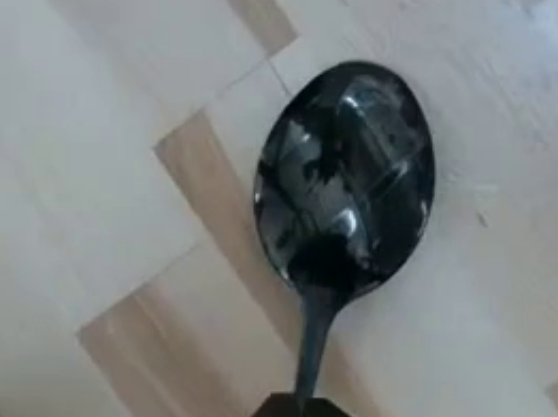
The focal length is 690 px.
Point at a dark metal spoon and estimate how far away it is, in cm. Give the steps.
Location: (343, 175)
Edge pixels: (258, 173), (395, 269)
Apparent size = √((395 − 258)² + (269 − 173)²) = 167 px
True size ≈ 3.7 cm
Distance from the camera = focal length × true size ÷ apparent size = 690 × 3.7 ÷ 167 = 15.3 cm
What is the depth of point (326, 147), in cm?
14.8
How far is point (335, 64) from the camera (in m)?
0.155
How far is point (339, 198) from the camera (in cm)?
14.6
